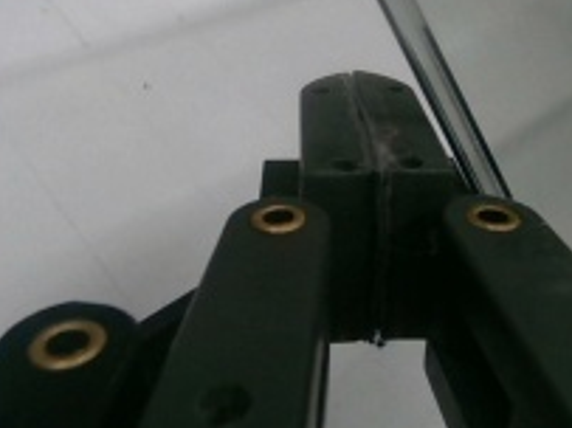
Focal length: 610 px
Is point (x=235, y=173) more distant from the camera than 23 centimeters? no
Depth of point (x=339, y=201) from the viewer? 8.3 centimeters
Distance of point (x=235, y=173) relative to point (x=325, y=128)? 6.3 centimeters
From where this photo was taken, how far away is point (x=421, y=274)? 8.3 centimeters
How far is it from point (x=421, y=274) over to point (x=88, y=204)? 8.6 centimeters
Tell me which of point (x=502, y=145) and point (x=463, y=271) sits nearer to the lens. point (x=463, y=271)
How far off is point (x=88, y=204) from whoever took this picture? 14.0 centimeters
